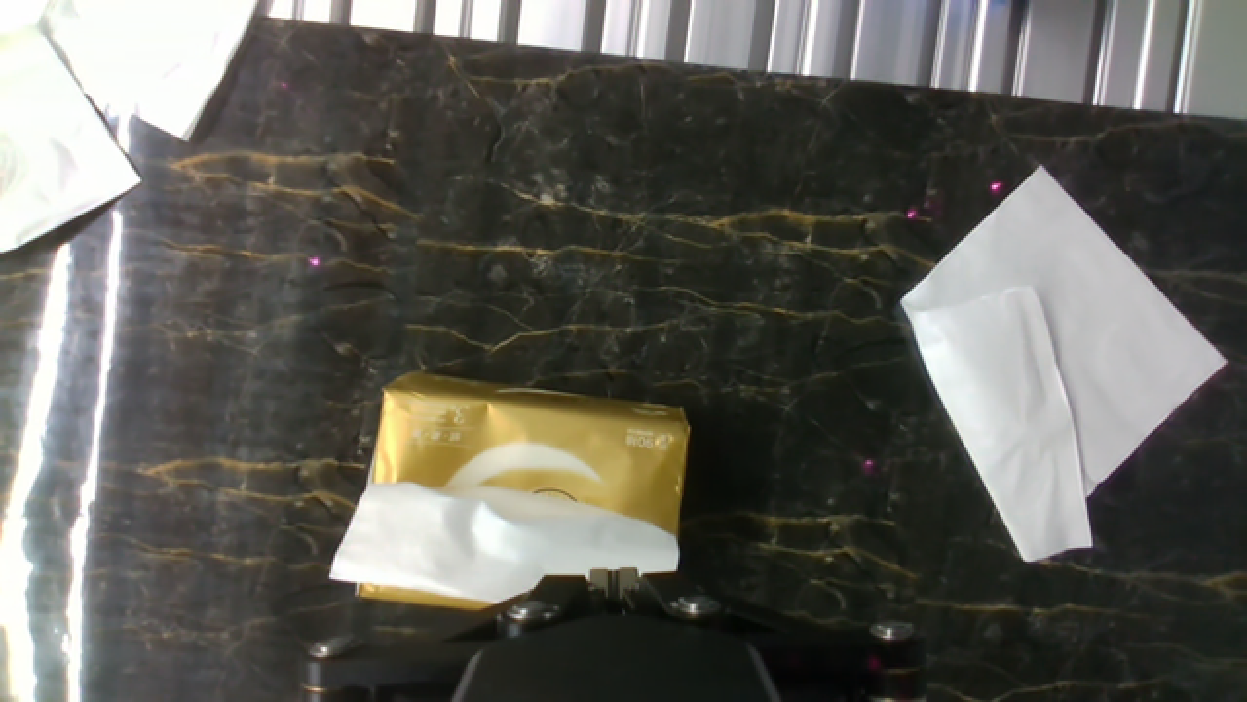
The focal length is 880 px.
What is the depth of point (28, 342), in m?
0.424
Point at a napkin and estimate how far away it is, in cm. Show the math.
Position in the image: (1037, 289)
Opposite edges: (939, 262), (1125, 459)
Size in the image = √((1125 − 939)² + (459 − 262)²) = 271 px
Real size ≈ 13.1 cm
Depth = focal length × real size / size in the image = 880 × 13.1 / 271 = 42.5 cm
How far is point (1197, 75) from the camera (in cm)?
42.1
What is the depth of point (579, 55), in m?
0.420
